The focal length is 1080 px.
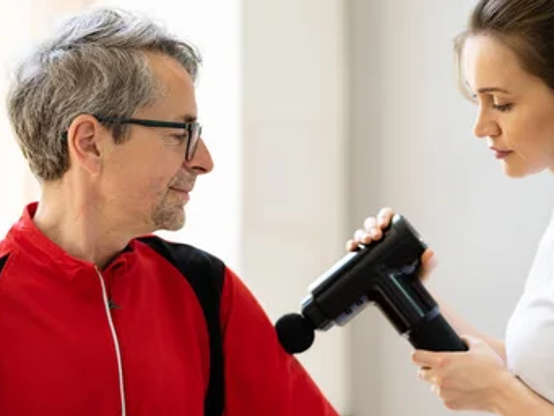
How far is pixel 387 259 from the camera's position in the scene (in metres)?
1.62

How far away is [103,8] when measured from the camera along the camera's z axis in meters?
1.71

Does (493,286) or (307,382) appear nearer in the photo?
(307,382)

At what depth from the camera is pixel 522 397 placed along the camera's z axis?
149 centimetres

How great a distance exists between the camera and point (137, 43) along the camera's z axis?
167 cm

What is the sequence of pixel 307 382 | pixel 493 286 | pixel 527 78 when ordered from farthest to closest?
pixel 493 286 → pixel 307 382 → pixel 527 78

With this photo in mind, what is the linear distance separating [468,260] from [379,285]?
1.37 m

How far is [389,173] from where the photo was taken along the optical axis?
10.4ft

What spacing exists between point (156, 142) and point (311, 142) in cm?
140

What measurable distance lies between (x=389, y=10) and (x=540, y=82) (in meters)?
1.68

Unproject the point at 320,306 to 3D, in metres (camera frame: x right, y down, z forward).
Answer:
(0.07, 0.15, 1.64)

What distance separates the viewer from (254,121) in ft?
9.60

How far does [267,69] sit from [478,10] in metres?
1.42

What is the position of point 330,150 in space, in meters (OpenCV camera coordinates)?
(0.15, -0.17, 3.10)

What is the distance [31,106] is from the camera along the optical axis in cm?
169

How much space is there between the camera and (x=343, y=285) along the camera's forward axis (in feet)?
5.34

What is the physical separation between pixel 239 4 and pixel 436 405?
1235mm

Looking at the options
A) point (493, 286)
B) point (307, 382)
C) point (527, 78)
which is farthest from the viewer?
point (493, 286)

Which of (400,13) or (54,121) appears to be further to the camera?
(400,13)

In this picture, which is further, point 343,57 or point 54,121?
point 343,57

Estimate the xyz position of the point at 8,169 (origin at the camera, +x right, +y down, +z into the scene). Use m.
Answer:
(-0.75, -0.11, 3.04)

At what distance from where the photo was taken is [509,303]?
2.82 meters

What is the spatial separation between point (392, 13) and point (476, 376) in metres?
1.80
